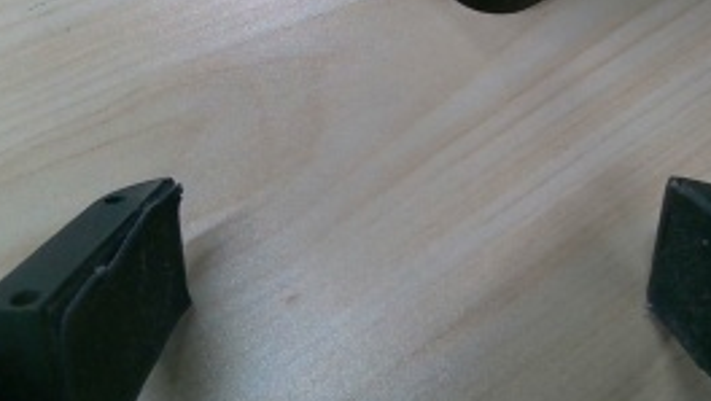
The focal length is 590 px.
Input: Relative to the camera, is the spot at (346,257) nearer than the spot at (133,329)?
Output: no
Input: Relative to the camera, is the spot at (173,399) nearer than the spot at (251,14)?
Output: yes
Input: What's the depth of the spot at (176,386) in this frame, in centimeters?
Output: 9.8 centimetres
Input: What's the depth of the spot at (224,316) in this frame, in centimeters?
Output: 10.3 centimetres
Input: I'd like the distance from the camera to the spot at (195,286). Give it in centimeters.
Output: 10.5 centimetres
